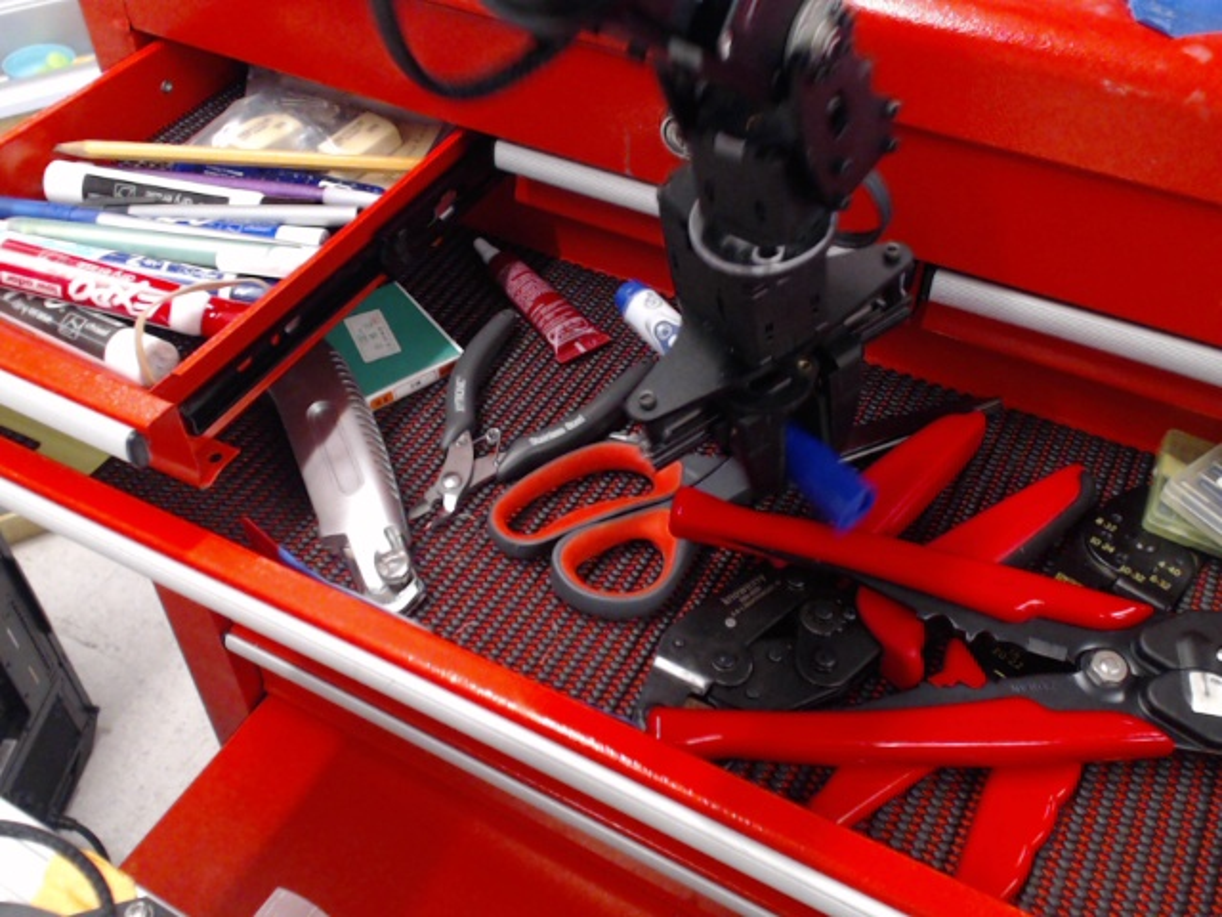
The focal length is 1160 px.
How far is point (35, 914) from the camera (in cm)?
25.7
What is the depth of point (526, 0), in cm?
19.2
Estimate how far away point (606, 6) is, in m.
0.190
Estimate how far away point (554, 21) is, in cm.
19.6
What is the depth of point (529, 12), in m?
0.193
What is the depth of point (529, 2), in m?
0.192
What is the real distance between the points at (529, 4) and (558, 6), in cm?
0.6
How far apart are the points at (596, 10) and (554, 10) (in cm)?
0.7
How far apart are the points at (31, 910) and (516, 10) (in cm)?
21.8
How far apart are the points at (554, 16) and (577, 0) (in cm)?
0.6
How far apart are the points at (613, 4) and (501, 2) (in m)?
0.020
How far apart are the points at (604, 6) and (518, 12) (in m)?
0.016
